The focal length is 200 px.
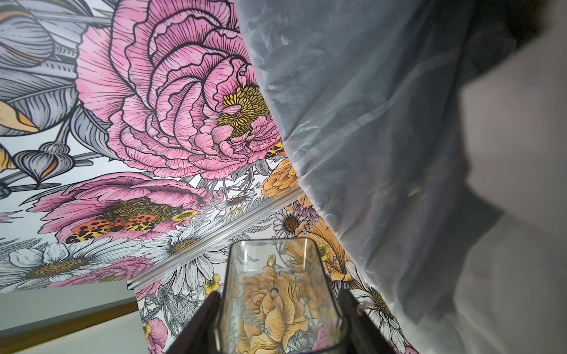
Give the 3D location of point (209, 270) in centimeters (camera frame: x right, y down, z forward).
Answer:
(-25.4, 29.6, 73.3)

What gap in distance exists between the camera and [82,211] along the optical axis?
33.2cm

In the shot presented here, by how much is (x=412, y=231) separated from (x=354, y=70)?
0.15 m

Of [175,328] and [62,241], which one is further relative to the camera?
[175,328]

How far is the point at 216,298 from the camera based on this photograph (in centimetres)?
8.3

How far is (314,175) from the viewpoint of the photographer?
0.22m

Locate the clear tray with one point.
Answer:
[275,267]

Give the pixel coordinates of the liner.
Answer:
(383,123)

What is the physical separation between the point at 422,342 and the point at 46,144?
0.37 metres

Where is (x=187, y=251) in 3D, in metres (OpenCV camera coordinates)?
(-0.338, 0.233, 0.741)

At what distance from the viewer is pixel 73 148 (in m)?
0.24

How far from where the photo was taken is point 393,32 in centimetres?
18.4

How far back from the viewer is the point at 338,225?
0.651ft

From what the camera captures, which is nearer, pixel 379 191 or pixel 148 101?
pixel 379 191

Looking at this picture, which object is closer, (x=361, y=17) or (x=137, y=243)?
(x=361, y=17)

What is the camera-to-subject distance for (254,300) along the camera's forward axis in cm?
8.3

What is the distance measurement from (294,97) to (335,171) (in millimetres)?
83

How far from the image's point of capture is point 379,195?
176 mm

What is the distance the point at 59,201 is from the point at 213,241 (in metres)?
0.49
